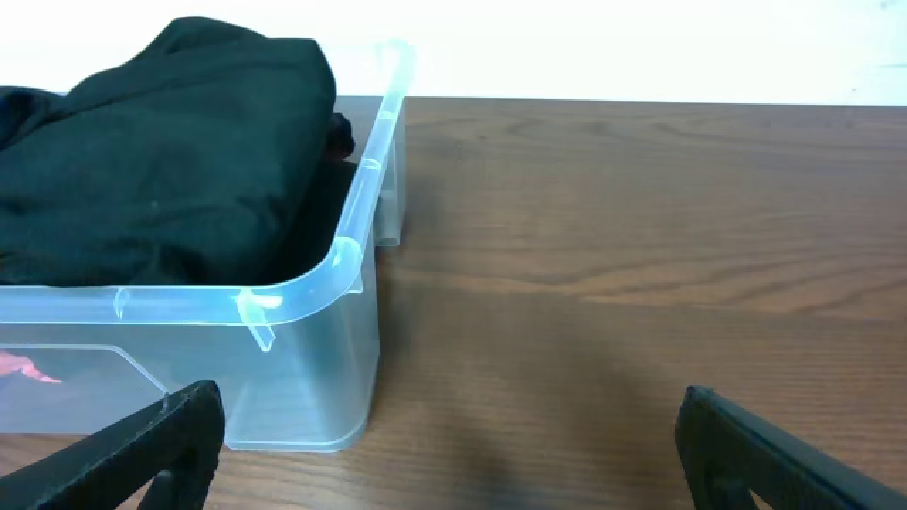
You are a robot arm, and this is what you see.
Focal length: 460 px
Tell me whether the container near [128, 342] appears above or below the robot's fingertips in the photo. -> above
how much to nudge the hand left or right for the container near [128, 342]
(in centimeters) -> left: 12 cm
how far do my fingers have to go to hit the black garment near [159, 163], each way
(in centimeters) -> left: 13 cm; up: 2 cm; forward: 13 cm
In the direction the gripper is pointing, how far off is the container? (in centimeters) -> 7 cm
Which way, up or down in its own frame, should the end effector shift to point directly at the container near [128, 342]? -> down
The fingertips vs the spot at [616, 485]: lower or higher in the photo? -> higher
